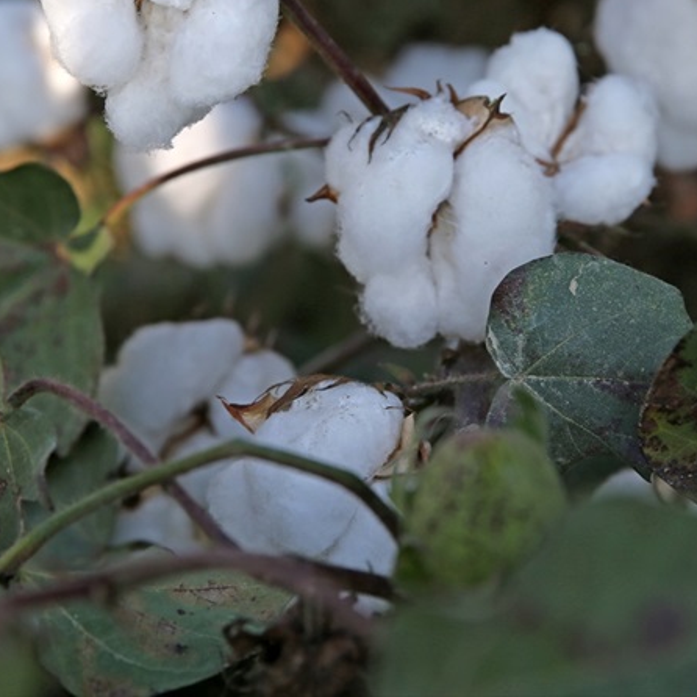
Which is the closer of the two, the thin twig at 174,471 or the spot at 357,452?
The thin twig at 174,471 is the nearer one.
How far does the brown stem at 222,560 lie from the point of view of this shot in cm?
Looks like 49.4 centimeters.
In the actual world, the brown stem at 222,560 is how far from the green cotton pod at 477,510 in cm?
Straight line: 5.5 centimeters.
Tell me how far into the scene the spot at 369,142 sits, measured from the camera. Answer in cm.
64.6 centimeters or so.
Could you work out the distance between the thin twig at 174,471 and the spot at 357,452 in cm?
Looks like 10.0 centimeters.
At what distance from the camera does the green cotton pod at 477,510 appear in cm?
About 48.8 centimeters from the camera.
